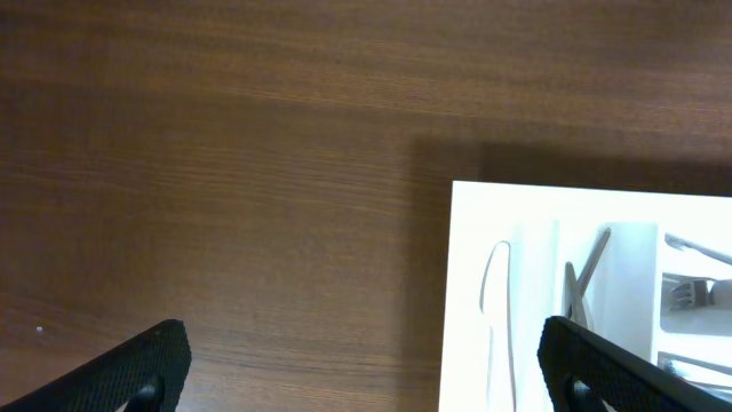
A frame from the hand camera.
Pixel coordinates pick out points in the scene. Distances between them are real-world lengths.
Euclidean distance the point at (315, 81) to the point at (365, 390) ... 31 cm.
the point at (156, 204) range from camera ... 37 cm.
estimated depth of the point at (630, 267) ... 33 cm.
